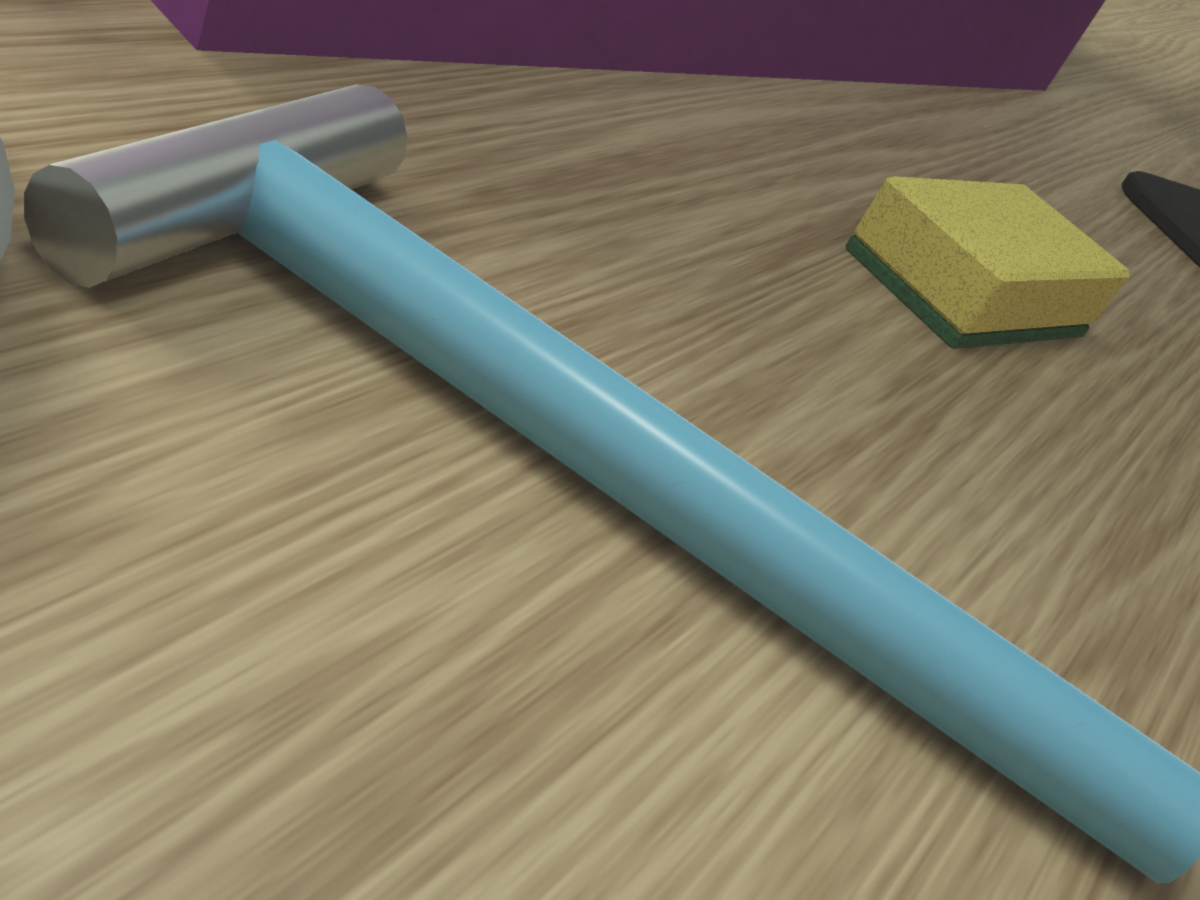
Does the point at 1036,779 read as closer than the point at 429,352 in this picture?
Yes

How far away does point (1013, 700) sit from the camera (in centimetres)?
27.2

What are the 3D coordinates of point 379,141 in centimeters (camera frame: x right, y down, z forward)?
(-6.0, -8.4, 34.9)

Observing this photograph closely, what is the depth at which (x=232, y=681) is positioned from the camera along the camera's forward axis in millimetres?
221

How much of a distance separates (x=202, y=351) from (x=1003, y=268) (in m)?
0.277

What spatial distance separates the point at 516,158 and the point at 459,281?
13.6 centimetres

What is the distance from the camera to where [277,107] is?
0.330 meters

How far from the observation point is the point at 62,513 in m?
0.234

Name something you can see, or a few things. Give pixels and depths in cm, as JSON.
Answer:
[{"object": "hammer", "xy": [609, 440], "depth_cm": 28.9}]

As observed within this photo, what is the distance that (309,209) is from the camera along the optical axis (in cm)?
30.5

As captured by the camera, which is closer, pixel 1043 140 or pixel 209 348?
pixel 209 348

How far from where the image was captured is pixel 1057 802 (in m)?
0.274

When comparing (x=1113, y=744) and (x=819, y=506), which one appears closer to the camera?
(x=1113, y=744)

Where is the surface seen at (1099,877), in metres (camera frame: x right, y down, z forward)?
(0.107, 0.092, 0.275)

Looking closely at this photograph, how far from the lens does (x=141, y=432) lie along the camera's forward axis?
0.258 metres

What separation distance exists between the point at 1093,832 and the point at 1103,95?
0.727 m

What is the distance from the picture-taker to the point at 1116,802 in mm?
268
